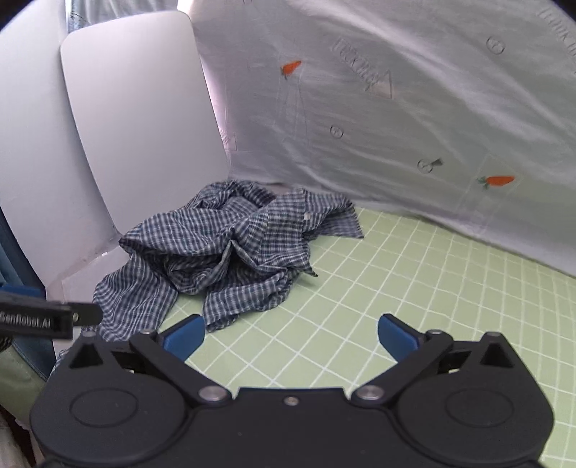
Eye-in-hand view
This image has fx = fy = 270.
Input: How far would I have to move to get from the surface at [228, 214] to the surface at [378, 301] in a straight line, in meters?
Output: Roughly 0.298 m.
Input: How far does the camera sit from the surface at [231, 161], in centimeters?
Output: About 71.9 cm.
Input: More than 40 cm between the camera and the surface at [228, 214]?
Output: Yes
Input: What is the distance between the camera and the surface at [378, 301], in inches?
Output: Around 12.9 in.
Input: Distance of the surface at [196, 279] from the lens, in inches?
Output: It's about 15.0 in away.
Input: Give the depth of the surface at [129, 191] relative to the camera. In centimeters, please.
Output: It's roughly 61.8 cm from the lens.
